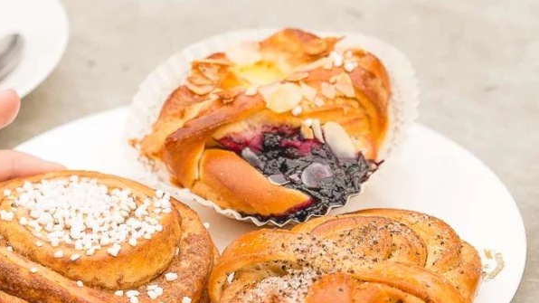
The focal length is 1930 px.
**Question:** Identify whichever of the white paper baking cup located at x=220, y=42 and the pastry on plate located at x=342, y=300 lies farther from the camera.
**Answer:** the white paper baking cup

